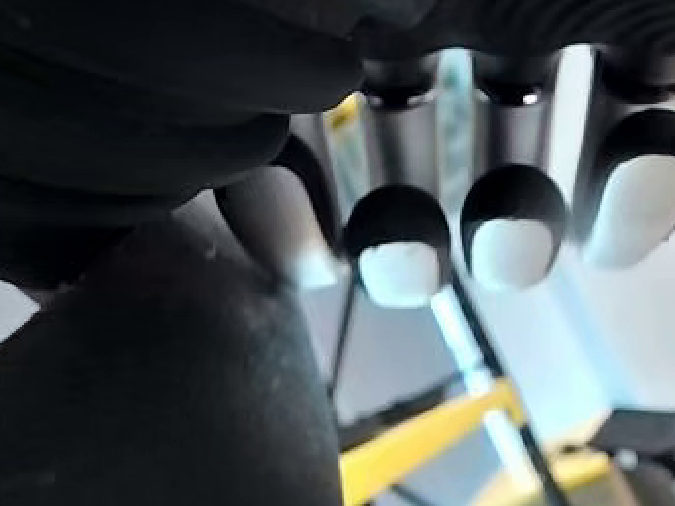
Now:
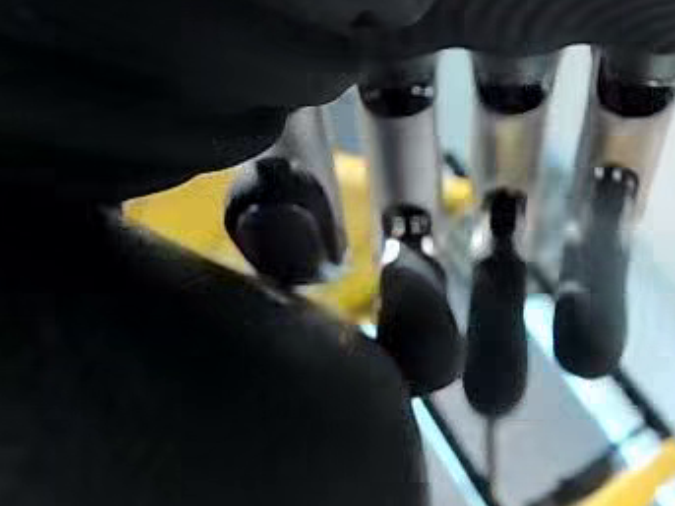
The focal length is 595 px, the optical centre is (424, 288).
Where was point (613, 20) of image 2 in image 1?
on the gripper
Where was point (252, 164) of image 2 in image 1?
on the gripper
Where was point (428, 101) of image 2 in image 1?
on the gripper
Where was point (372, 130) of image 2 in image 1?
on the gripper
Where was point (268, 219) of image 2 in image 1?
moved
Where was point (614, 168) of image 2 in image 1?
moved
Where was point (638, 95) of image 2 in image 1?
on the gripper
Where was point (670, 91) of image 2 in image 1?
on the gripper
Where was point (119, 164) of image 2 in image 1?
on the gripper
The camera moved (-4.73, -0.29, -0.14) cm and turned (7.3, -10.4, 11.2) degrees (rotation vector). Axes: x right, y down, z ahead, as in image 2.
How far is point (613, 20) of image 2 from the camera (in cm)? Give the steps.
Same point in image 1: it moves with the camera, so can't triangulate
Estimated depth ~ 8.1 cm
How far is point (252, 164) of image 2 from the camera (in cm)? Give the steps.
Same point in image 1: it moves with the camera, so can't triangulate
Estimated depth ~ 10.4 cm
